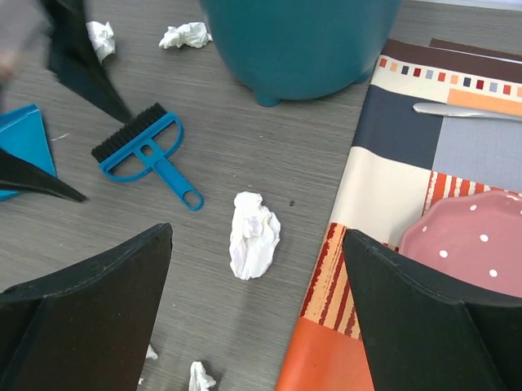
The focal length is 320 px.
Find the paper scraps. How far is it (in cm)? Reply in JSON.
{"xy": [254, 235], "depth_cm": 30.2}
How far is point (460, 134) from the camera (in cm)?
34.2
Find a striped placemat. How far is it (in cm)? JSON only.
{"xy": [391, 122], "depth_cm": 35.7}
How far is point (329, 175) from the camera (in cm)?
34.0
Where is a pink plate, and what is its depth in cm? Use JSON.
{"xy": [465, 252], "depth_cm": 28.5}
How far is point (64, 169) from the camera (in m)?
0.38
